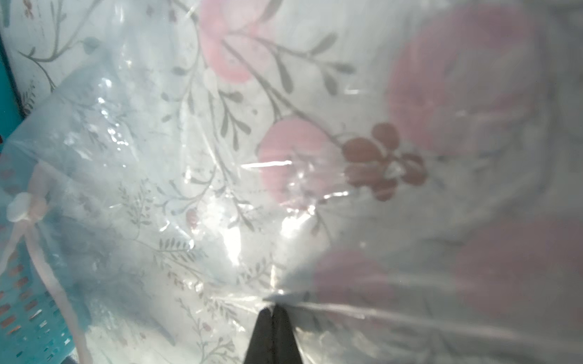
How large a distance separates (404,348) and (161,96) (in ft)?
0.387

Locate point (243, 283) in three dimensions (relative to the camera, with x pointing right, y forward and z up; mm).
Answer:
(-21, 99, -41)

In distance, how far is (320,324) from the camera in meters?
0.086

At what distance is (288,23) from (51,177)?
7.52 inches

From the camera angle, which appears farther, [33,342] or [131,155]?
[33,342]

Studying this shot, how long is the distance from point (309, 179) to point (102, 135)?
111 millimetres

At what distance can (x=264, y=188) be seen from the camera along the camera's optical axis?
0.081 meters

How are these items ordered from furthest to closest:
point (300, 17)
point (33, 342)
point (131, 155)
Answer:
point (33, 342) → point (131, 155) → point (300, 17)

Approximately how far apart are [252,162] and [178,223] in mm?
54

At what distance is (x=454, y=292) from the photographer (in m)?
0.064

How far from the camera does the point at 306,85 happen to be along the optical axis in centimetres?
6.5

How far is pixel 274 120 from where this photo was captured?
0.072 meters

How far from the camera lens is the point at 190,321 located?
0.127m

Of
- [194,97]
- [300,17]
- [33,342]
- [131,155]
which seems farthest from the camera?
[33,342]

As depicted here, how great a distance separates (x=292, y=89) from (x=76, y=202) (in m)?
0.168

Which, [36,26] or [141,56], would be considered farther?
[36,26]

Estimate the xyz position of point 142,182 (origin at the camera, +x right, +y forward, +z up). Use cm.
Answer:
(-7.3, 11.0, 0.0)

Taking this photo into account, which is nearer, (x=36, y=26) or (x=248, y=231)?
(x=248, y=231)

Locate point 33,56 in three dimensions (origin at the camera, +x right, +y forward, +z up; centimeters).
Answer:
(-14.7, 12.6, 6.6)

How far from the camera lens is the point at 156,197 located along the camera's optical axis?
109 millimetres

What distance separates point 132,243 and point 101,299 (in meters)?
0.098

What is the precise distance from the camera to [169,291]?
5.04 inches

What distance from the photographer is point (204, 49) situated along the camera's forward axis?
0.250 feet
